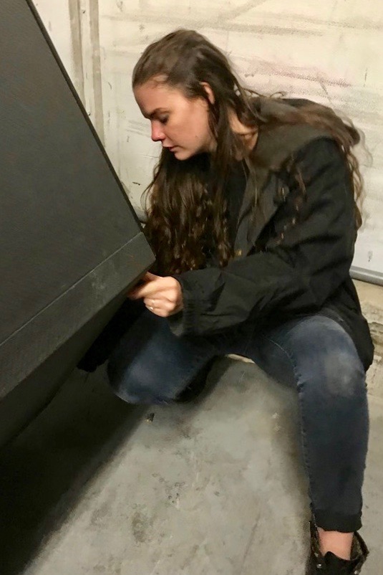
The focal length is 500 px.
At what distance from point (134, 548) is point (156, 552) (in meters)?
0.04

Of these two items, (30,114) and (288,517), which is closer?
(30,114)

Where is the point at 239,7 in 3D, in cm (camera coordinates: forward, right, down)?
(108, 10, -61)

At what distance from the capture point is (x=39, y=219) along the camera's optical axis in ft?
1.60

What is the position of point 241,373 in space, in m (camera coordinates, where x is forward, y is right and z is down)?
(1.19, 0.12, 0.21)

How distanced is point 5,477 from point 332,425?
621mm

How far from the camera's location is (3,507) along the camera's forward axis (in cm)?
90

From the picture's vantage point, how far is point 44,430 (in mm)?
1032

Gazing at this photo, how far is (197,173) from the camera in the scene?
913mm

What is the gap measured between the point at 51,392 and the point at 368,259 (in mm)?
836

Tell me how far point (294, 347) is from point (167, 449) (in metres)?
0.39

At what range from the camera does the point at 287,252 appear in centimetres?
76

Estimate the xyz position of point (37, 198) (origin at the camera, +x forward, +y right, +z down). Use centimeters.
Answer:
(49, -15, -9)

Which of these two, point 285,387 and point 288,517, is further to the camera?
point 285,387

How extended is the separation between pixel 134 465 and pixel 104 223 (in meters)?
0.60

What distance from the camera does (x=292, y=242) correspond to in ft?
2.46

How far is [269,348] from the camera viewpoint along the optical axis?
843 millimetres

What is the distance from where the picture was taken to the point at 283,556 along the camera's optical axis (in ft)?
2.77

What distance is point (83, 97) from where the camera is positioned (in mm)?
1382

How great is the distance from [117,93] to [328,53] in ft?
1.85

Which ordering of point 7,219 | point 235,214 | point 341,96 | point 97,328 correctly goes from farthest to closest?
1. point 341,96
2. point 235,214
3. point 97,328
4. point 7,219

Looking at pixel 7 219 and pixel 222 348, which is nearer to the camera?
pixel 7 219

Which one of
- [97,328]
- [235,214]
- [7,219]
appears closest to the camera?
[7,219]
